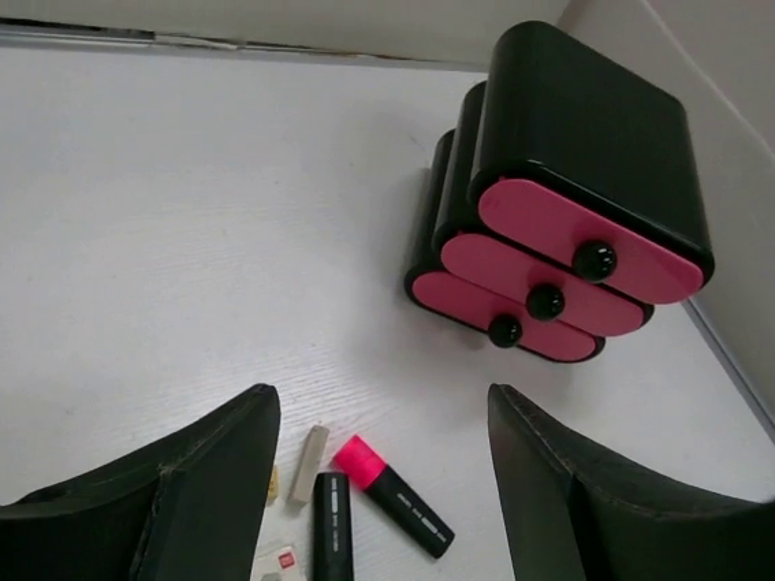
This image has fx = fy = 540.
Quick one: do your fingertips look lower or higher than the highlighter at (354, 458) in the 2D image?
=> higher
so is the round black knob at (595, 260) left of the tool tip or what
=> no
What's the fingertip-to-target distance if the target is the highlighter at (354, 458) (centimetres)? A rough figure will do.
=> 24 centimetres
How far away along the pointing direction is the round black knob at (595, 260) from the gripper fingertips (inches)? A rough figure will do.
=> 7 inches
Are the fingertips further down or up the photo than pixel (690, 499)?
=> up
